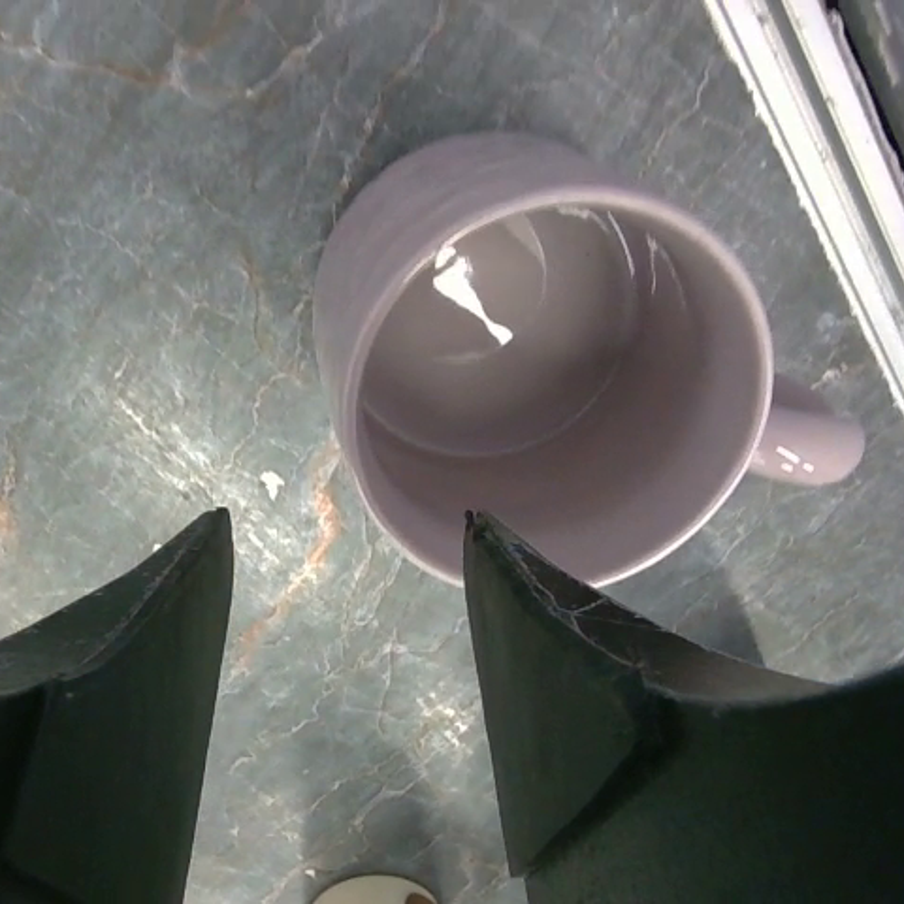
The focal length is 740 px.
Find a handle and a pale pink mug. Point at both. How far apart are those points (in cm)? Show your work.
Handle: at (810, 447), depth ≈ 16.7 cm
Pale pink mug: at (541, 339), depth ≈ 23.3 cm
Offset across the image ≈ 5.7 cm
Depth offset = 23.3 - 16.7 = 6.6 cm
Straight-line distance = √(offset across the image² + depth offset²) = √(5.7² + 6.6²) = 8.7 cm
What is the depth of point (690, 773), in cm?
5.2
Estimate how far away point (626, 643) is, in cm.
8.3
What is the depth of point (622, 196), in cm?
13.2
